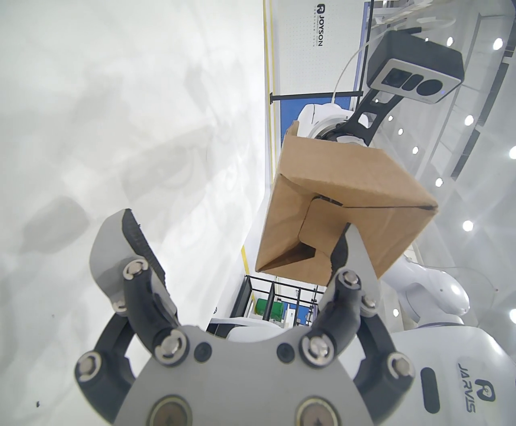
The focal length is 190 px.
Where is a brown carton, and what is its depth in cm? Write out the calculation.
Position in the image: (327, 184)
Opposite edges: (271, 195), (422, 229)
Size in pixels = sqrt((422 - 271)**2 + (229 - 195)**2) = 155 px
Actual size ~ 8.1 cm
Depth = focal length * actual size / size in pixels = 190 * 8.1 / 155 = 9.9 cm
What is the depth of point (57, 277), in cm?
12.1
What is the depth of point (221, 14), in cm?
25.8
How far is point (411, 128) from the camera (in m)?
4.768
